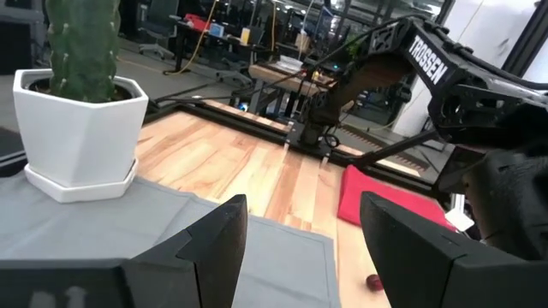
L/R of the white pot at (79, 135) w.r.t. gripper ... Left
the white pot at (79, 135) ahead of fingertips along the approach axis ... 200 millimetres
